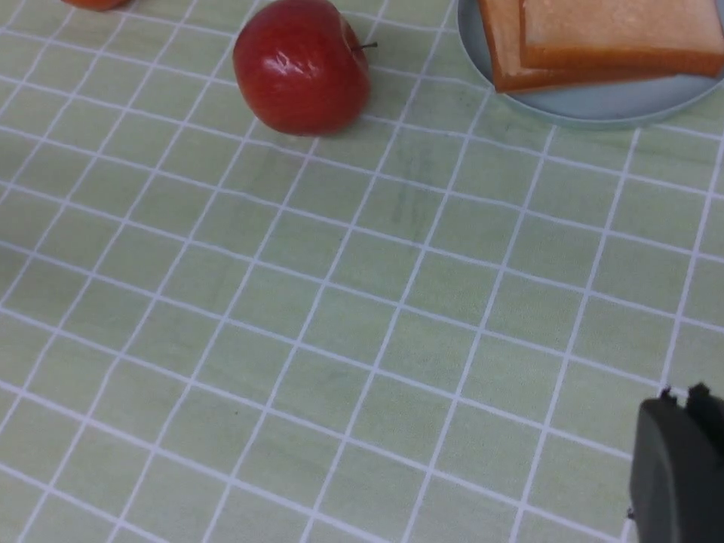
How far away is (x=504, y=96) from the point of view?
422mm

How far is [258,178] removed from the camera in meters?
0.456

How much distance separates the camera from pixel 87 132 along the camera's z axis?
1.669 ft

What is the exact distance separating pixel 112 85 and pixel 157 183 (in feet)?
0.341

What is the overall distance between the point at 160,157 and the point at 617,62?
0.303 meters

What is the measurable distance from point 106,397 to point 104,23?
1.016ft

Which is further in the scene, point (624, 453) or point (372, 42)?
point (372, 42)

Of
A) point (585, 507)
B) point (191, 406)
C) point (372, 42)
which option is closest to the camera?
point (585, 507)

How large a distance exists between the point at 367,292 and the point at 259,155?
131 mm

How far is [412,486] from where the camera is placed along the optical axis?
1.136ft

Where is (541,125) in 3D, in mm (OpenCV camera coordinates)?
(112, -92, 425)

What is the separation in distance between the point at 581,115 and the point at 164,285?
27.7 cm

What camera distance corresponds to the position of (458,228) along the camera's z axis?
1.332ft

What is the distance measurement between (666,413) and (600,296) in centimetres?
28.4

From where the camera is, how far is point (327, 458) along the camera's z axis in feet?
1.190

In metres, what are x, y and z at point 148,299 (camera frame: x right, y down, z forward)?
(-0.131, 0.018, 0.433)

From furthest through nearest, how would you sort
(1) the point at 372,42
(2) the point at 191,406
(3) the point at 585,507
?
(1) the point at 372,42 > (2) the point at 191,406 > (3) the point at 585,507

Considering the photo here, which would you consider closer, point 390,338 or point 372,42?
point 390,338

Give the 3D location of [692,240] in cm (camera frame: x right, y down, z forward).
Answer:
(18.4, -1.8, 37.0)

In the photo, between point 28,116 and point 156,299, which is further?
point 28,116

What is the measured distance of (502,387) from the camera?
0.358 m

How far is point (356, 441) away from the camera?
363 mm

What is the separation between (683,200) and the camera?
38.3cm
